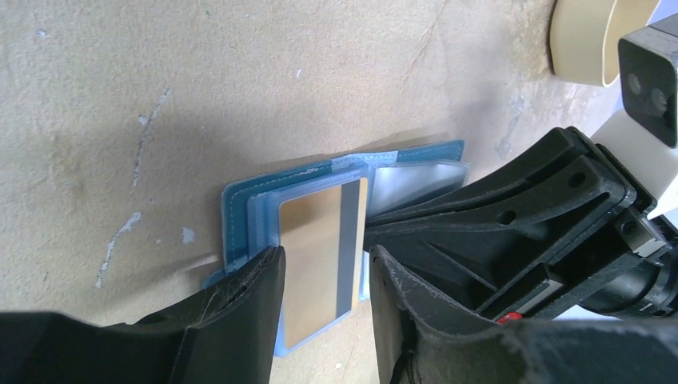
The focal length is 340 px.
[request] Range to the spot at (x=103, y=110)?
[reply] 10.5 cm
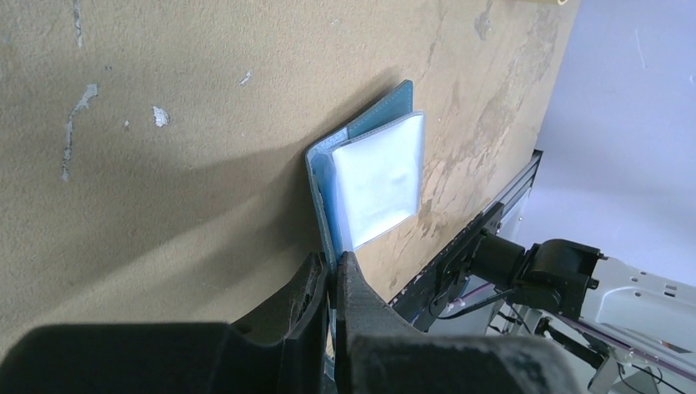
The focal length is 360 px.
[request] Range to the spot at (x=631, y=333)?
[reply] 36.8 cm
